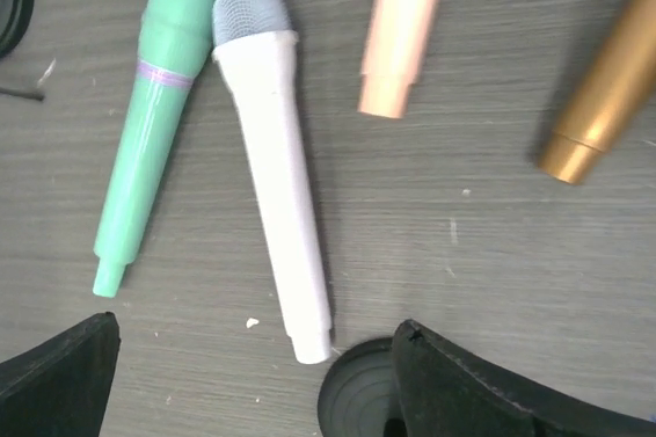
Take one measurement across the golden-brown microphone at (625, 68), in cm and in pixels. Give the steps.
Physical span ≈ 3.1 cm
Edge pixels: (599, 51), (653, 88)
Span in the image = √((653 − 599)² + (88 − 51)²) = 65 px
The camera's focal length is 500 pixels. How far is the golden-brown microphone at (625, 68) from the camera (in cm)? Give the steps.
Distance from the camera = focal length × physical span / span in the image = 500 × 3.1 / 65 = 23.8 cm
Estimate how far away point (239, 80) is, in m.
0.287
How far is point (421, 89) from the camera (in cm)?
29.6
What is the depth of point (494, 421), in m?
0.083
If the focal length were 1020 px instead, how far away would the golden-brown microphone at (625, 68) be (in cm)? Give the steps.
Distance from the camera = focal length × physical span / span in the image = 1020 × 3.1 / 65 = 48.6 cm
